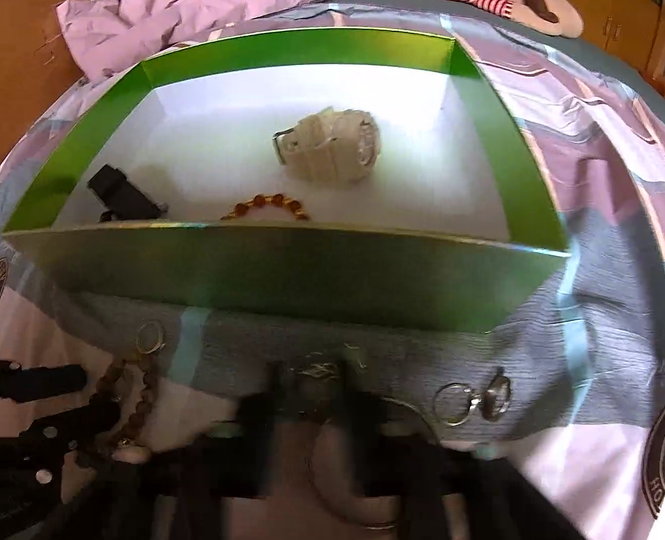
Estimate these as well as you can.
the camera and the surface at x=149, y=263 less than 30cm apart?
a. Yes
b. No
a. Yes

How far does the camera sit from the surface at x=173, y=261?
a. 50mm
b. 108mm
b. 108mm

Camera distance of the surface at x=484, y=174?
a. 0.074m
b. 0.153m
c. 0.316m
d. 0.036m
b. 0.153m

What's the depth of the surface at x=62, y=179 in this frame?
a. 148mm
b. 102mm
a. 148mm

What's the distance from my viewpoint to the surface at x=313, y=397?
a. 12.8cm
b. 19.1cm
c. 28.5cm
a. 12.8cm

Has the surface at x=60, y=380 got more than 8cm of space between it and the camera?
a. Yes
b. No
a. Yes

